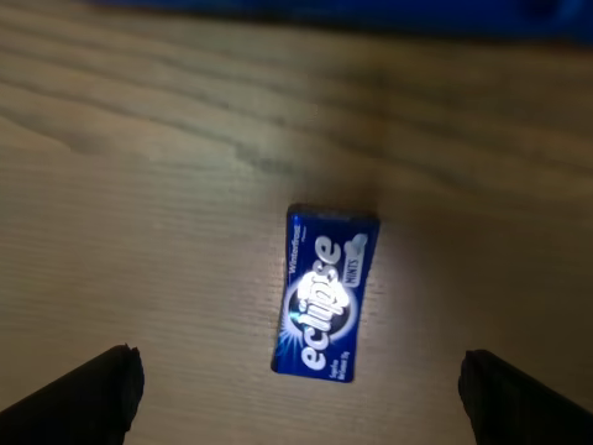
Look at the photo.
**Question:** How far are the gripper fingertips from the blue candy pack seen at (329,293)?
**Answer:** 7.1 cm

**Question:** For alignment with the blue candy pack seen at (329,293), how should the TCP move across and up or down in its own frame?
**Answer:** right by 0.8 cm, down by 3.2 cm

